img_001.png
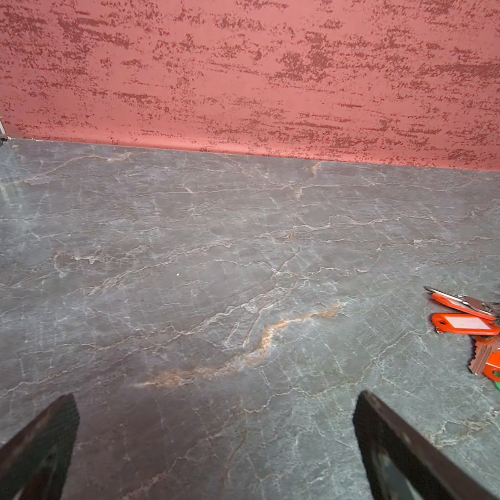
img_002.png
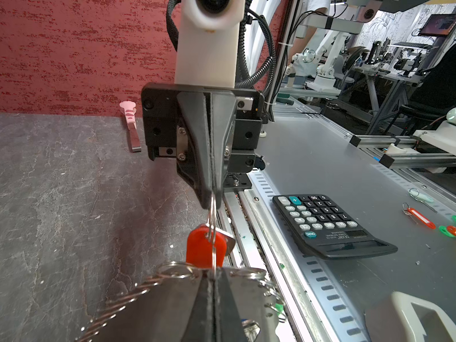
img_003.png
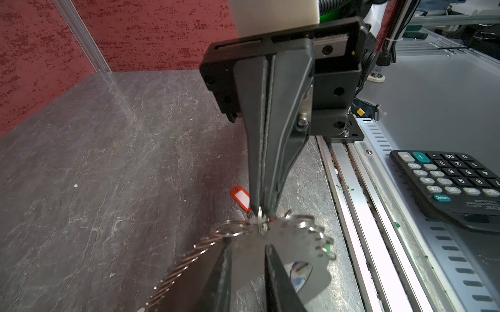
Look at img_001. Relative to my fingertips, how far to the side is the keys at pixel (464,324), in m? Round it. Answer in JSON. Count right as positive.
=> {"right_m": 0.21}
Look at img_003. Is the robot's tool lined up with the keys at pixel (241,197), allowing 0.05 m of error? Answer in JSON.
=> {"answer": false}
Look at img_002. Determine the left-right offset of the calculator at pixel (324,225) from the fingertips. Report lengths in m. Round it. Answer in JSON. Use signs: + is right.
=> {"right_m": 0.18}
